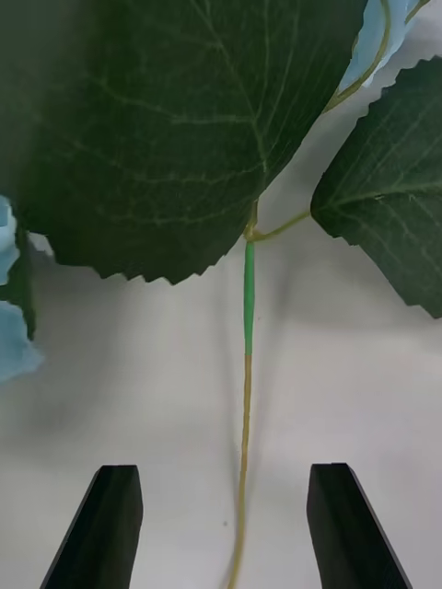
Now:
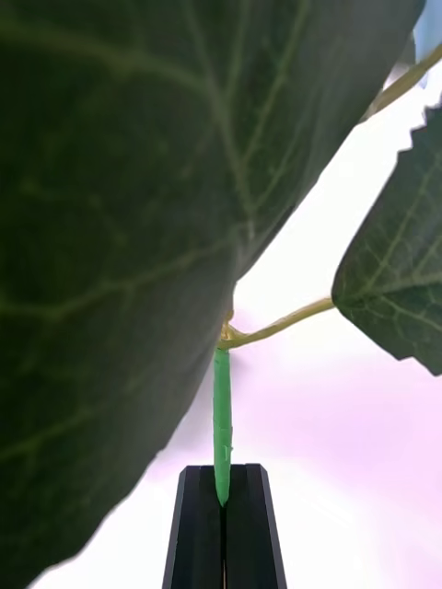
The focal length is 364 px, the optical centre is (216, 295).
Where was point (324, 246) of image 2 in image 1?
out of view
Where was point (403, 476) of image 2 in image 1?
out of view
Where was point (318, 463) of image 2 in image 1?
[329, 373]
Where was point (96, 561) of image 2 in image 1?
out of view
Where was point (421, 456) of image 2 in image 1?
out of view
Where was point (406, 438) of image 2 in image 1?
out of view
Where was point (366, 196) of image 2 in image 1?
out of view
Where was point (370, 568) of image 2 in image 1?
out of view
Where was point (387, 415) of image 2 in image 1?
out of view
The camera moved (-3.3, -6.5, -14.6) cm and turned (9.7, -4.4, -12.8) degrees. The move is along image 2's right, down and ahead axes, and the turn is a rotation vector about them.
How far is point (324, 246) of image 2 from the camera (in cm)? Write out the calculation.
Match in image 1: out of view, so can't triangulate
Depth by eye ~ 28.8 cm
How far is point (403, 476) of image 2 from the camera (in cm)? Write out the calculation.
Match in image 1: out of view, so can't triangulate
Depth by eye ~ 26.9 cm
